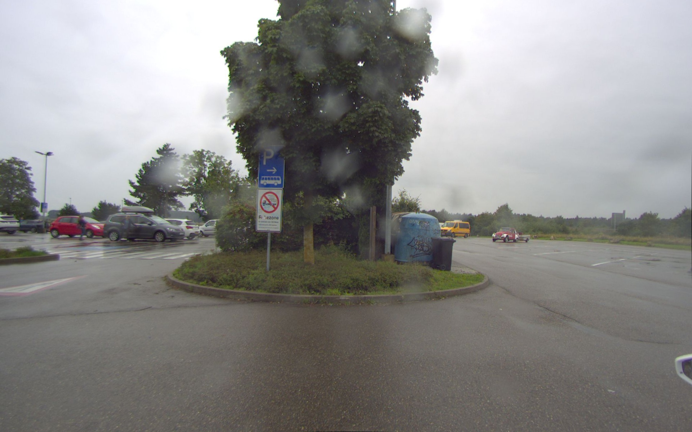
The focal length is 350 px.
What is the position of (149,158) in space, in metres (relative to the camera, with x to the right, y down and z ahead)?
(-32.77, -9.47, 58.36)

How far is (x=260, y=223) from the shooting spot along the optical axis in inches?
302

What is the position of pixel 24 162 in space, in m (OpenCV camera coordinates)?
(-52.73, -8.84, 57.74)

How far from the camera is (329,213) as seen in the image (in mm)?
13155

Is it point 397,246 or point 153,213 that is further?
point 153,213

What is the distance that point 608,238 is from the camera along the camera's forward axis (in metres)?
46.0

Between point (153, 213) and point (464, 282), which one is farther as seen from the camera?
point (153, 213)

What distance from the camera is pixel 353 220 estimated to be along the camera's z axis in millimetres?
13399

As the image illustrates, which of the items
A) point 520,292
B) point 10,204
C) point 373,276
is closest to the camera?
point 373,276

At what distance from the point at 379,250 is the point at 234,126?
632 centimetres

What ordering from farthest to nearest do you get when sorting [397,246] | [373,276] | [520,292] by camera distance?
[397,246]
[520,292]
[373,276]

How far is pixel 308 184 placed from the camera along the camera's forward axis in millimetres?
7810

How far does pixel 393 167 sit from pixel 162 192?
6046cm

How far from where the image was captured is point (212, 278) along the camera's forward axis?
7385 mm

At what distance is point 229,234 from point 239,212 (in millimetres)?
784

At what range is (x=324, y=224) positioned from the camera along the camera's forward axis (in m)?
13.4

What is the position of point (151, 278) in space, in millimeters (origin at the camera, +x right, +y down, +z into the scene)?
(-4533, 1318, 8183)

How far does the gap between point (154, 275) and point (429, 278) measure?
6526mm

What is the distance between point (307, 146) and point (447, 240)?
16.4 ft

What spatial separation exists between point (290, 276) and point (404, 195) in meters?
11.4

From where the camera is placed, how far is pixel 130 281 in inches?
306

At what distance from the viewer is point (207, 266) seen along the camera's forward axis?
791 cm

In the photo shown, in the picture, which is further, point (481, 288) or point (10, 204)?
point (10, 204)
